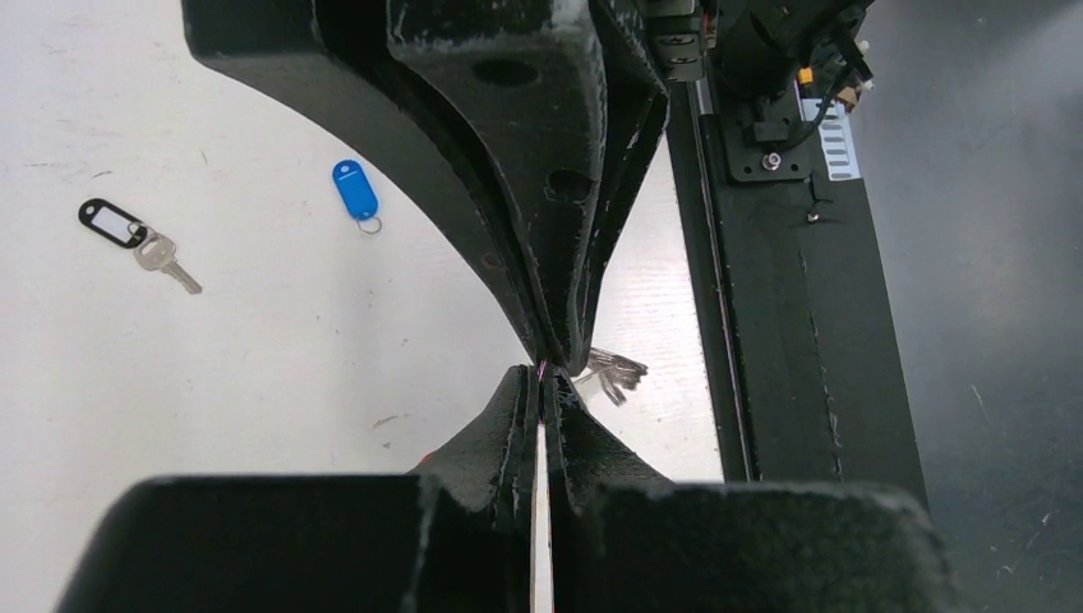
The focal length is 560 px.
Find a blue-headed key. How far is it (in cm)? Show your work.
Location: (355, 189)
Edge pixels: (341, 161), (376, 231)
Size in the image = √((376 − 341)² + (231 − 161)²) = 78 px
Actual size ≈ 5.8 cm
Depth = focal length × actual size ÷ size in the image = 560 × 5.8 ÷ 78 = 41.6 cm
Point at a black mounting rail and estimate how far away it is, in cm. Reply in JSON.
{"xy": [792, 256], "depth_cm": 43.3}
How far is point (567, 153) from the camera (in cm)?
8.6
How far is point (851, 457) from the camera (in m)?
0.410
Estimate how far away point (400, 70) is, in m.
0.075
